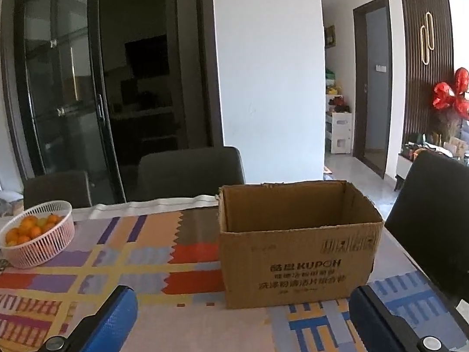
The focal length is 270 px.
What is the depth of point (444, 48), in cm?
171.3
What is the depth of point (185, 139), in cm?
170.8
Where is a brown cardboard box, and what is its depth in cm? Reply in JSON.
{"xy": [302, 242], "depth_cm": 34.2}
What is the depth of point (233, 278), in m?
0.372
